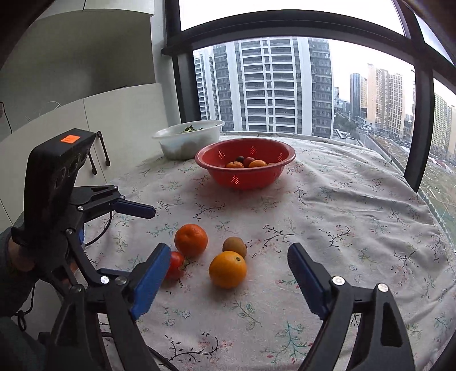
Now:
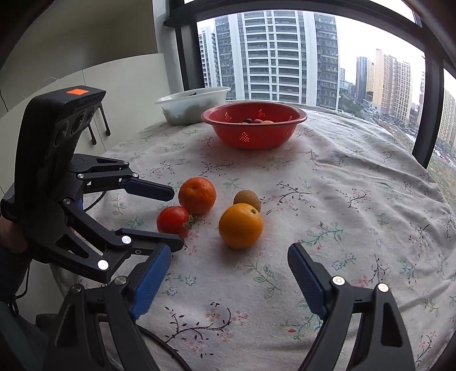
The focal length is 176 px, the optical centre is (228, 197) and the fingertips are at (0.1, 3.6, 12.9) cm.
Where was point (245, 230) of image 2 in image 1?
[231, 274]
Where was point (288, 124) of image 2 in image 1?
[276, 166]
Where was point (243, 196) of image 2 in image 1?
[231, 244]
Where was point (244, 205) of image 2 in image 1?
[231, 253]
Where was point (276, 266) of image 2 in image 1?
[257, 304]
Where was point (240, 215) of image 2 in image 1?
[226, 262]
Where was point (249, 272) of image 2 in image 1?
[234, 308]
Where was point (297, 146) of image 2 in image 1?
[286, 185]
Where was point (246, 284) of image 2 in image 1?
[231, 318]
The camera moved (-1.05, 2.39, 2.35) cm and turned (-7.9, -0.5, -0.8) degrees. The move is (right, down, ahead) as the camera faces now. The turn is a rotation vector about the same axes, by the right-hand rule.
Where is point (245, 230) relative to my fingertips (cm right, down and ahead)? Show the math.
In image 1: (231, 274)
Lens distortion: too large to triangulate
Estimated depth ≈ 13.0 cm
Right of the camera = (x - centre x) · depth / focal length = (245 - 228) · 13.0 / 176 = 1.3 cm
Down from the camera = (y - centre y) · depth / focal length = (230 - 197) · 13.0 / 176 = 2.4 cm
From the fingertips = (right, down, depth) - fingertips = (1.3, 2.4, 13.0) - (0.1, 3.6, 12.9) = (1.2, -1.2, 0.1) cm
If I closed now, would that point be between the fingertips? maybe
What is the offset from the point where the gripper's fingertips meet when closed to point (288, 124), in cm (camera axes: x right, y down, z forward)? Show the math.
In image 1: (276, 166)
Lens distortion: too large to triangulate
Estimated depth ≈ 22.5 cm
Right of the camera ≈ 8.5 cm
Down from the camera ≈ -10.5 cm
From the fingertips = (right, down, depth) - fingertips = (8.5, -10.5, 22.5) - (0.1, 3.6, 12.9) = (8.4, -14.1, 9.6) cm
If I closed now, would that point be between the fingertips? no
